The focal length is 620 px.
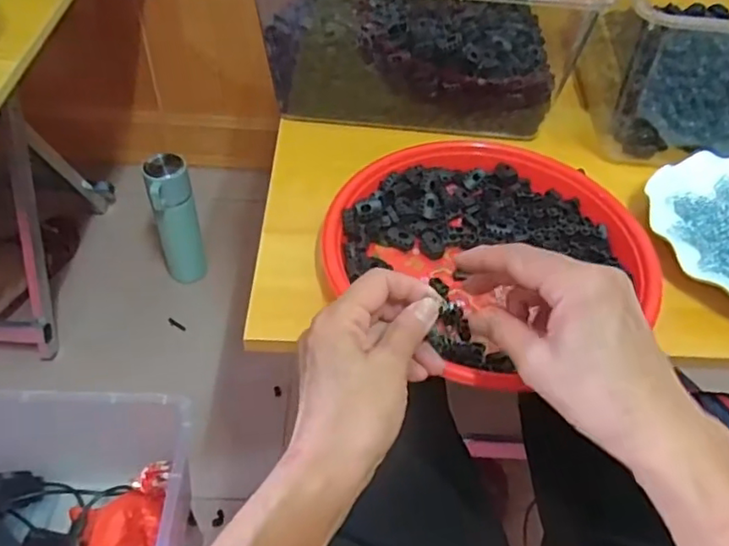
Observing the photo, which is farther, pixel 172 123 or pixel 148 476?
pixel 172 123

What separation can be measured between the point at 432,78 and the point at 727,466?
14.99 inches

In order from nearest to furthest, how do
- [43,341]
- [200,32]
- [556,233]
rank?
[556,233], [43,341], [200,32]

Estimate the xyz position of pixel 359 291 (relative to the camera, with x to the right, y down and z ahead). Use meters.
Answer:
(-0.003, 0.010, 0.342)

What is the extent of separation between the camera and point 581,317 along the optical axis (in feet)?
0.981

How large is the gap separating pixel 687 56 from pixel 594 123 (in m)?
0.133

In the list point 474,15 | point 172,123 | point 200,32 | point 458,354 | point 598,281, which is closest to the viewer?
point 598,281

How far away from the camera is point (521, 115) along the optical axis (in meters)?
0.568

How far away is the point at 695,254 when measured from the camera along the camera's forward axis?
0.481 m

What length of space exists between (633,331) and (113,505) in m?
0.496

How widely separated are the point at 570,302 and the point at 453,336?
0.429 feet

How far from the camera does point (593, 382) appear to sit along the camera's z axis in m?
0.291

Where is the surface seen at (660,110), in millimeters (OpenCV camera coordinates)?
(288, -159, 603)

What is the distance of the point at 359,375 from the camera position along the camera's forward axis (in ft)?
1.021

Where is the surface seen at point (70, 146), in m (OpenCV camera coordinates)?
(-0.555, -0.239, 1.167)

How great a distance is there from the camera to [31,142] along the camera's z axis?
3.261ft

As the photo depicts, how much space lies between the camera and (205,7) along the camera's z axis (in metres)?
1.092

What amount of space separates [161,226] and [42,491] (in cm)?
47.9

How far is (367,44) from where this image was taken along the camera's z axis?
1.705ft

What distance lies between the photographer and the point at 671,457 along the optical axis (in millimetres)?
277

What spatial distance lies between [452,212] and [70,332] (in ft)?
2.610

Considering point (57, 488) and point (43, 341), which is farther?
point (43, 341)

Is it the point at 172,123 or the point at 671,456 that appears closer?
the point at 671,456
